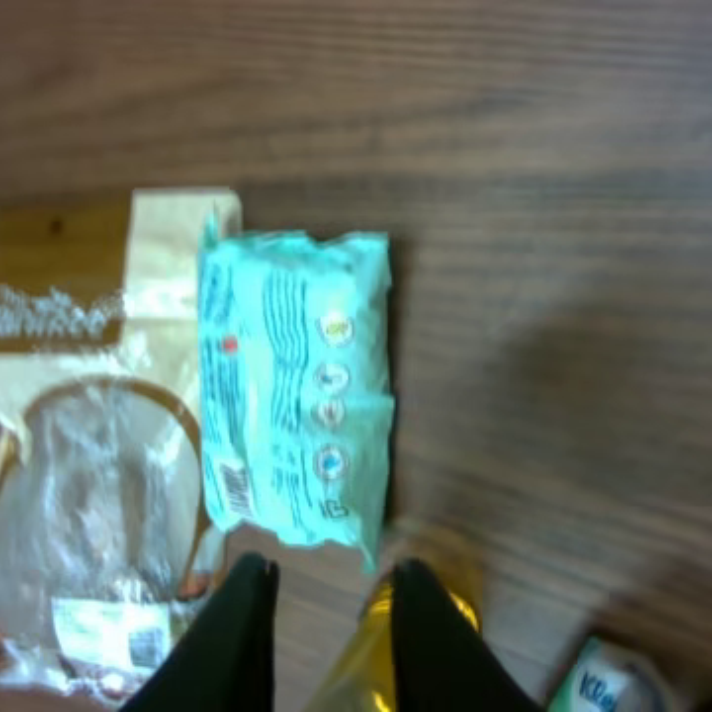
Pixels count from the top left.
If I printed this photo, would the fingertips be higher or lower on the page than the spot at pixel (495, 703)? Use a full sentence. In the photo, the fingertips appear higher than the spot at pixel (495, 703).
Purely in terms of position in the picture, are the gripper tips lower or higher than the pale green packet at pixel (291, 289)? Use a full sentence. In the picture, the gripper tips appear lower than the pale green packet at pixel (291, 289).
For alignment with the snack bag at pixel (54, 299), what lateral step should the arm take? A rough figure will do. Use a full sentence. The left/right displacement of the snack bag at pixel (54, 299) relative to the tool tip is 117 mm to the left.
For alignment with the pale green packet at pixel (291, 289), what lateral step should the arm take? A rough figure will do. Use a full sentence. The left/right displacement of the pale green packet at pixel (291, 289) relative to the tool tip is 20 mm to the left.
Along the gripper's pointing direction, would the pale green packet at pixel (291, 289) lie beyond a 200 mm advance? No
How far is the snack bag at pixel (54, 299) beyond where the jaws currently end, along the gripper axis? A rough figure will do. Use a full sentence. In the pointing direction, the distance still to close between the jaws and the snack bag at pixel (54, 299) is 163 mm.
